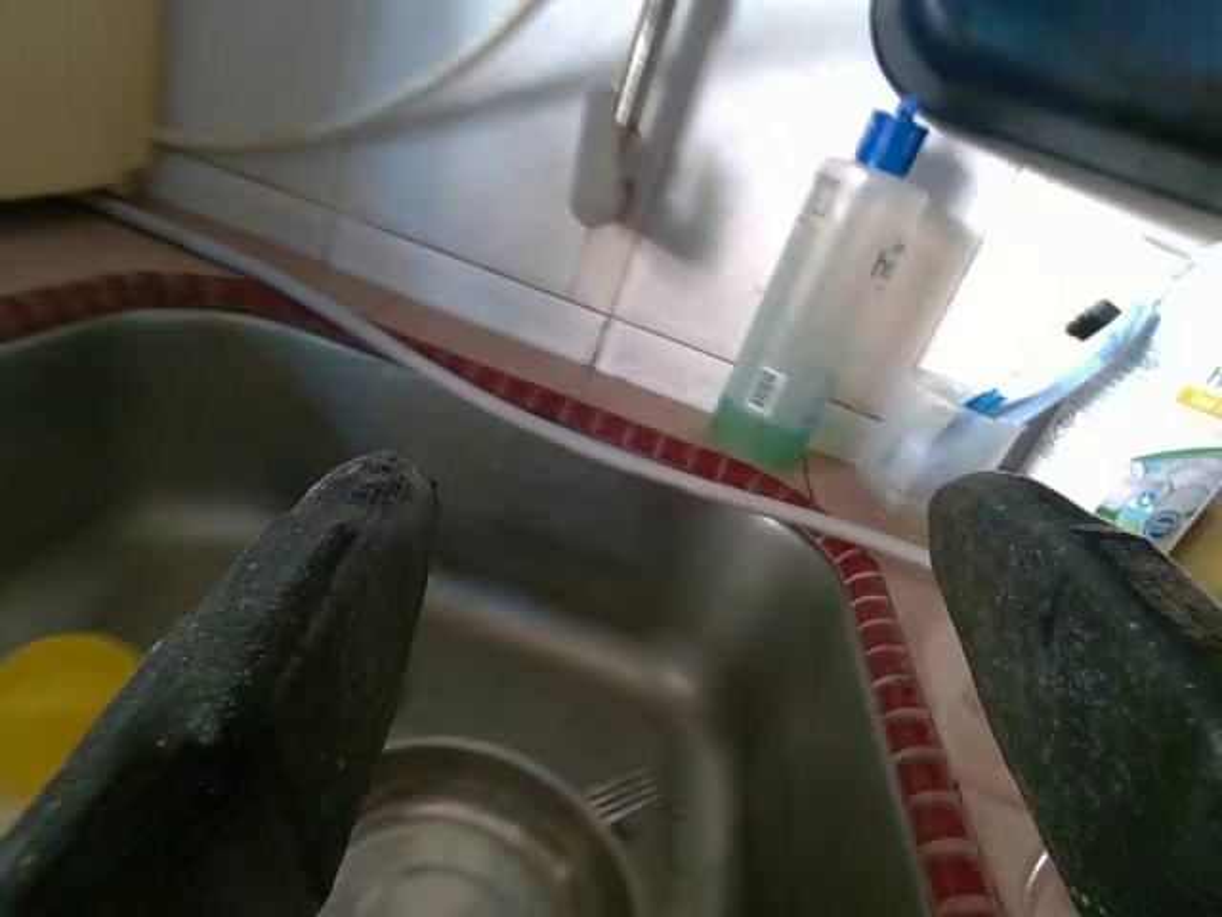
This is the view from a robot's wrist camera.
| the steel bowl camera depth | 36.5 cm. |
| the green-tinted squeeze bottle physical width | 5.5 cm. |
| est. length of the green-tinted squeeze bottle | 21.4 cm. |
